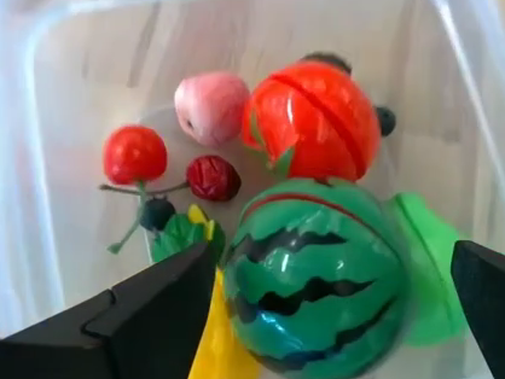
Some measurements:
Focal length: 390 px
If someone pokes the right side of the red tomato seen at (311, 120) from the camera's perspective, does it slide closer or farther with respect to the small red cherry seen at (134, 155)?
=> closer
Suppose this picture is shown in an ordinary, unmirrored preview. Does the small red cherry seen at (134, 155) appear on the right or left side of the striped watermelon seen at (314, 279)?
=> left
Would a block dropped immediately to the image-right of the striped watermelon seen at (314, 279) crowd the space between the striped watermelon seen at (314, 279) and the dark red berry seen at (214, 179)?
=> no
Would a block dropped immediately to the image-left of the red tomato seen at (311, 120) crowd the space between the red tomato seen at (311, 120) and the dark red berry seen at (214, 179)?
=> yes
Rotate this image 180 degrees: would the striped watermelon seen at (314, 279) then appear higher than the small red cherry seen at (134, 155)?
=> yes
